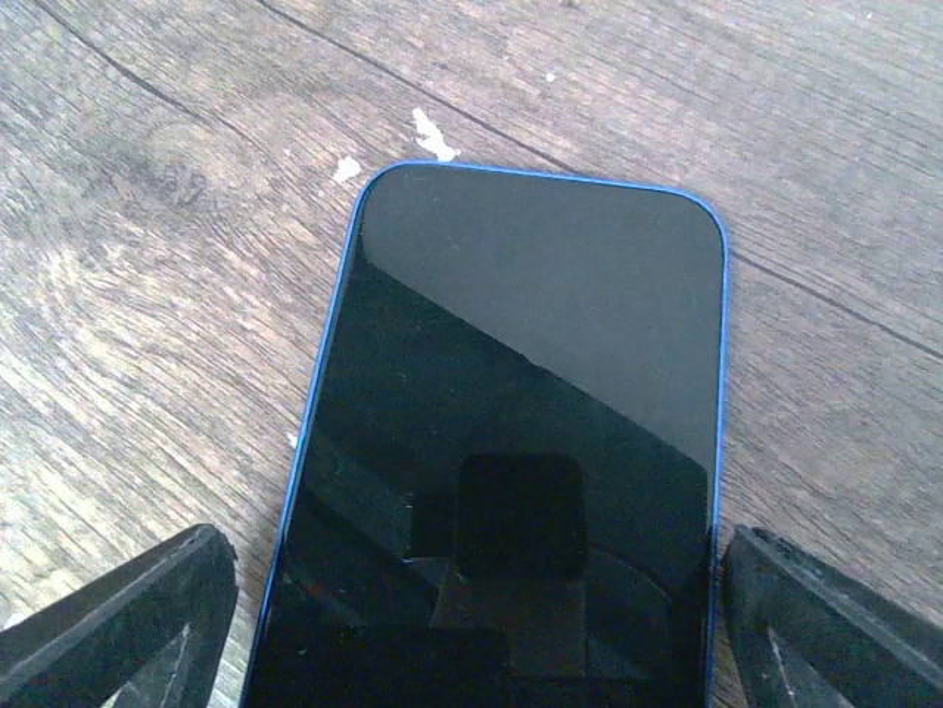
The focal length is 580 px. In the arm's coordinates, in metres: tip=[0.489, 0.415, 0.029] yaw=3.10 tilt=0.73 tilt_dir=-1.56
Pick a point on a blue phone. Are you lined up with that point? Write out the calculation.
Blue phone: pixel (516, 339)
Spot straight below the gripper: (478, 561)
Error right in the picture ≈ 0.007 m
Error up in the picture ≈ 0.038 m
Picture right, in the arm's axes = (cos(yaw), sin(yaw)) = (cos(3.10), sin(3.10)) = (-0.999, 0.042)
Picture up, in the arm's axes = (-sin(yaw), cos(yaw)) = (-0.042, -0.999)
Move = error right · picture right + error up · picture up = 0.007 · (-0.999, 0.042) + 0.038 · (-0.042, -0.999) = (-0.009, -0.038) m
Target = tip + move = (0.489, 0.415) + (-0.009, -0.038) = (0.480, 0.377) m
Distance to move = √((-0.009)² + (-0.038)²) = 0.039 m
Lined up (within 0.02 m)? 0.039 ≥ 0.02, so no
